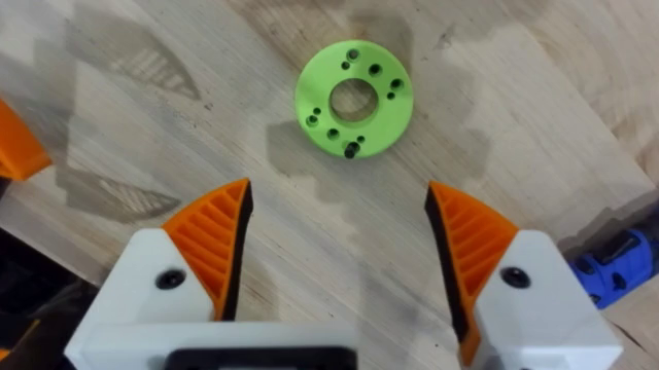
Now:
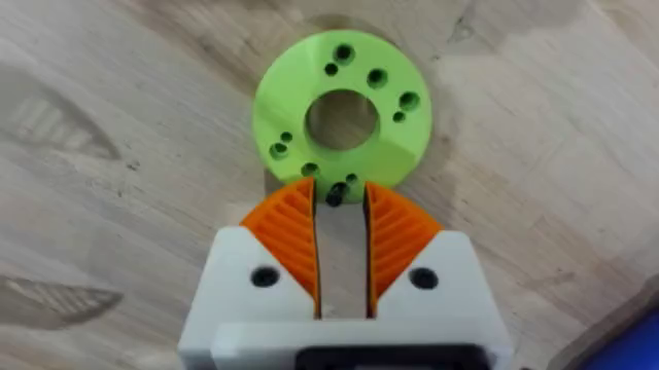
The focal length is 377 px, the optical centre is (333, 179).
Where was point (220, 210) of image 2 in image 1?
[263, 146]
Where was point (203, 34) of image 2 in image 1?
[273, 22]
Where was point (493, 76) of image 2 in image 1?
[462, 76]
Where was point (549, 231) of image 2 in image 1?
[492, 193]
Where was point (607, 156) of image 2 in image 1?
[535, 143]
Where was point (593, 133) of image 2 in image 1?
[527, 125]
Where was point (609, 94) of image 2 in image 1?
[539, 98]
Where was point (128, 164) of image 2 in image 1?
[205, 105]
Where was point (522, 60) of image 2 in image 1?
[482, 67]
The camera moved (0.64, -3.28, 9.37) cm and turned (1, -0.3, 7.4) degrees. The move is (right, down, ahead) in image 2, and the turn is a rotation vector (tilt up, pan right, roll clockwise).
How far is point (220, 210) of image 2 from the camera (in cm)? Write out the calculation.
Same point in image 1: (263, 146)
Lens distortion: small
With the camera's turn undone = (263, 146) rotated by (-1, 0.3, -7.4) degrees = (262, 162)
Parallax in y = 162 - 210 = -48 px
Pixels from centre = 162 - 179 = -17 px
Depth = (focal length * move down - pixels from centre * move ahead) / parallax = (377 * (-3.28) - (-17) * 9.37) / (-48) = (-1236.56 - (-159.29)) / (-48) = -1077.27 / (-48) = 22.4 cm
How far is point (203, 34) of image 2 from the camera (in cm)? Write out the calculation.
Same point in image 1: (273, 22)
Lens distortion: small
With the camera's turn undone = (273, 22) rotated by (-1, 0.3, -7.4) degrees = (256, 39)
Parallax in x = 256 - 203 = 53 px
Pixels from centre = 256 - 333 = -77 px
Depth = (focal length * move right - pixels from centre * move ahead) / parallax = (377 * 0.64 - (-77) * 9.37) / 53 = (241.28 - (-721.49)) / 53 = 962.77 / 53 = 18.2 cm
